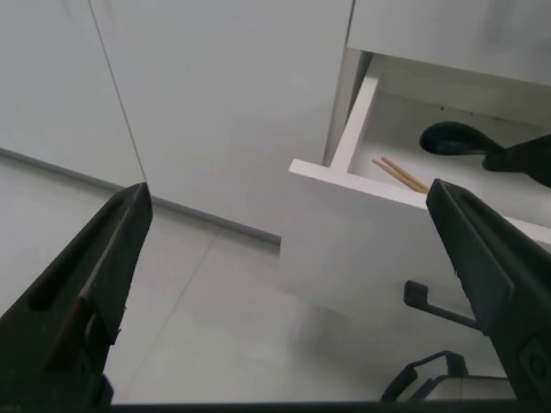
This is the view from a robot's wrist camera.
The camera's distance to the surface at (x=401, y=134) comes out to 65 centimeters.
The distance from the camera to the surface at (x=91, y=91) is 70 centimeters.
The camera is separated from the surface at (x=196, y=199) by 83 centimeters.
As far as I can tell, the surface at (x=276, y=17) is 49 centimeters from the camera.
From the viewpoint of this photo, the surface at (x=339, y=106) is 56 centimeters away.
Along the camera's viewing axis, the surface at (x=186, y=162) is 75 centimeters out.
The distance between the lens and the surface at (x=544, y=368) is 8 centimeters.
